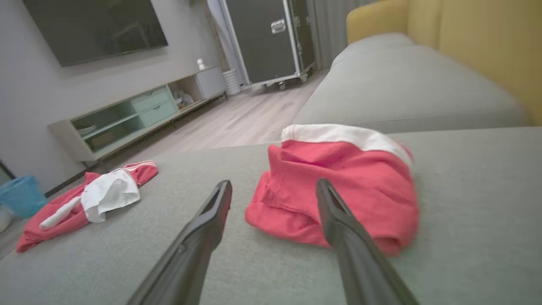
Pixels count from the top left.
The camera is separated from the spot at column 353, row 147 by 23.7 cm.
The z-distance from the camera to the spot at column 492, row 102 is 43.6 cm.
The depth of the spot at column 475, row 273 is 14.6 cm.
